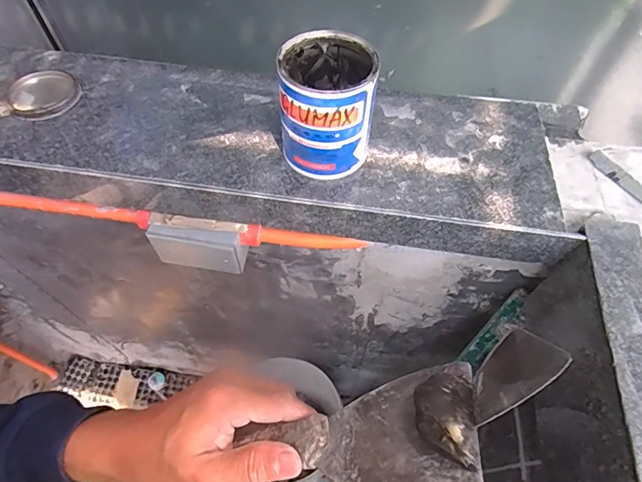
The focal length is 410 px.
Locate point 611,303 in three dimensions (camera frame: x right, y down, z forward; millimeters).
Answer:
(282, 61, 400)

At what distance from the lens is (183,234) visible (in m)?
0.523

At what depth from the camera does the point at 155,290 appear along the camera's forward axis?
0.885 m

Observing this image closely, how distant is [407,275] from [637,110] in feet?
1.812

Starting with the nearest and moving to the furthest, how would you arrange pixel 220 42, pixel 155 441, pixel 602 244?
1. pixel 155 441
2. pixel 602 244
3. pixel 220 42

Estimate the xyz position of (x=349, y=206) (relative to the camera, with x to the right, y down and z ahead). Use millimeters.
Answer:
(32, -39, 461)

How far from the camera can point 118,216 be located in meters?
0.556

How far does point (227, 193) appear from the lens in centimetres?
47.3

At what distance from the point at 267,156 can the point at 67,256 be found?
502 millimetres

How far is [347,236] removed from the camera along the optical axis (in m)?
0.513

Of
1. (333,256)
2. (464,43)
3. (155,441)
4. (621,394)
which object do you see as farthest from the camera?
(464,43)

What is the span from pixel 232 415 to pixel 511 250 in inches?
14.70

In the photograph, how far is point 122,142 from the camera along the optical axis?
50.9 cm

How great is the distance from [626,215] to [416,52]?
434mm

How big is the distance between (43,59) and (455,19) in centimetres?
62.9

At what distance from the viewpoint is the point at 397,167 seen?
492mm

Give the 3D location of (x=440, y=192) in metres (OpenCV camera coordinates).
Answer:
(0.137, -0.056, 0.470)

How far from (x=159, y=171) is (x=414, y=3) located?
0.483m

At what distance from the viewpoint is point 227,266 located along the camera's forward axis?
56.5 cm

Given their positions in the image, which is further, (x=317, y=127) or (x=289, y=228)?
(x=289, y=228)

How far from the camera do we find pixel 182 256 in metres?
0.565

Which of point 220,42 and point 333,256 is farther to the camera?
point 220,42

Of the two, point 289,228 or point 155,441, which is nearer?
point 155,441
